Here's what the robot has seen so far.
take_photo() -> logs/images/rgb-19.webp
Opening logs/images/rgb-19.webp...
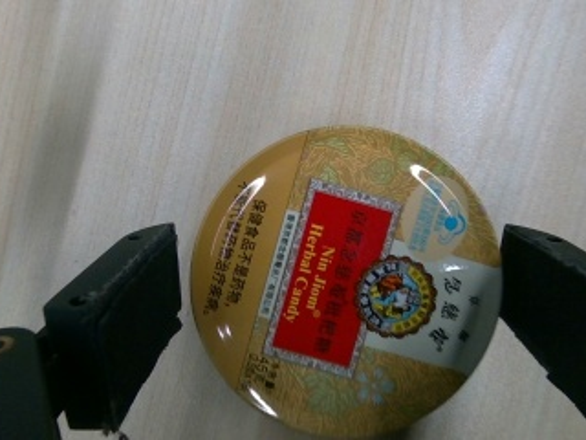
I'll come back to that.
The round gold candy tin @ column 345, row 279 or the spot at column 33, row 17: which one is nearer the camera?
The round gold candy tin @ column 345, row 279
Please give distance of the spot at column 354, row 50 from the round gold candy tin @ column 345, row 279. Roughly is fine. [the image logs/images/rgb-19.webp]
7 cm
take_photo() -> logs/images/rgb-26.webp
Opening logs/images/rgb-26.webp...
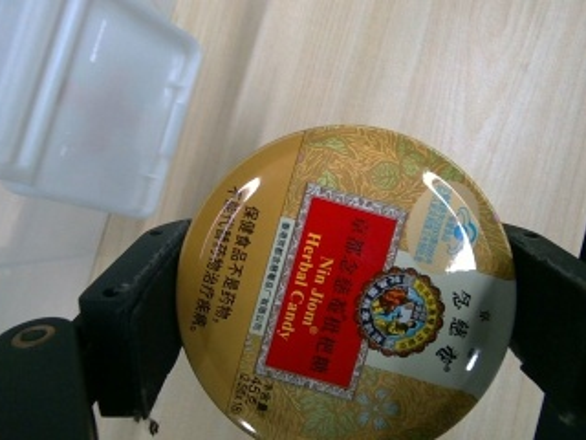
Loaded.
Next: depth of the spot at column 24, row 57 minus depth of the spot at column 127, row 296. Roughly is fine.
4 cm
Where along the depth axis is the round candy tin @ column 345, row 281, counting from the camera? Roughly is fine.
8 cm
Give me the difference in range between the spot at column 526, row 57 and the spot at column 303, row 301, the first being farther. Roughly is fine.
12 cm
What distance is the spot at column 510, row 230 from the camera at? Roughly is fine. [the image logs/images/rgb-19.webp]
9 cm
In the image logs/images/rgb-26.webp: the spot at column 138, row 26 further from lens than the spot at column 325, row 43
No
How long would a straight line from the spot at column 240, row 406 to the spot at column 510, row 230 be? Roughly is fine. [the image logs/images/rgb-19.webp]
9 cm
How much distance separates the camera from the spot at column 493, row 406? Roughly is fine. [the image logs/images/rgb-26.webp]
20 cm
